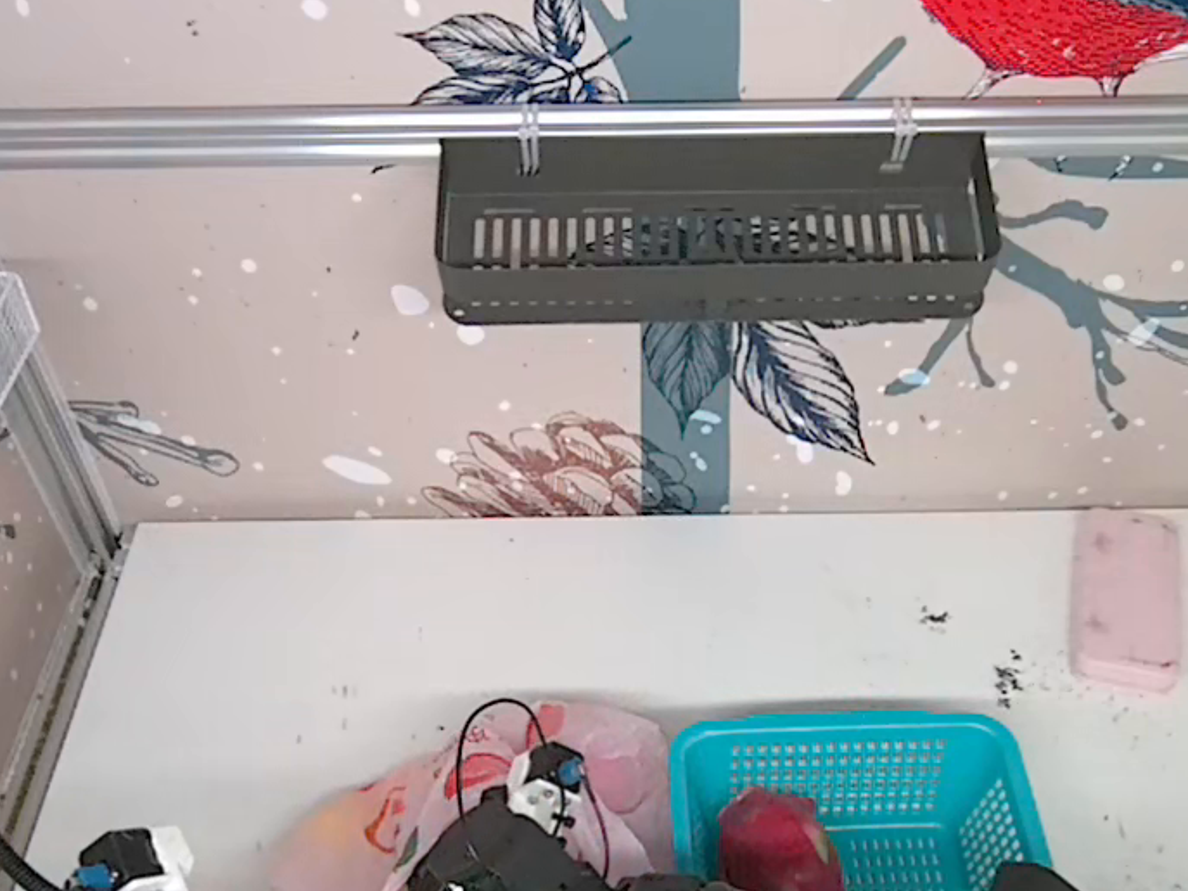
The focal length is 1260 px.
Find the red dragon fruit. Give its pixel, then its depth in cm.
(772, 843), 91.8 cm
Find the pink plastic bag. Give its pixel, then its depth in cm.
(341, 864), 93.2 cm
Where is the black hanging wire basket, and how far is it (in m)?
(531, 227), 0.973 m
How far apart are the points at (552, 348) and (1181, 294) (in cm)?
56.1
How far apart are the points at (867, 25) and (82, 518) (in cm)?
85.2
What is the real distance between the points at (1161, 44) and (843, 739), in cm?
57.7
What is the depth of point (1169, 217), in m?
1.055
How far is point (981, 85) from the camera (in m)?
0.975
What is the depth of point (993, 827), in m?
0.948
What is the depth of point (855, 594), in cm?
120.1
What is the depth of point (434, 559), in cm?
130.5
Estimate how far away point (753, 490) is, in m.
1.268
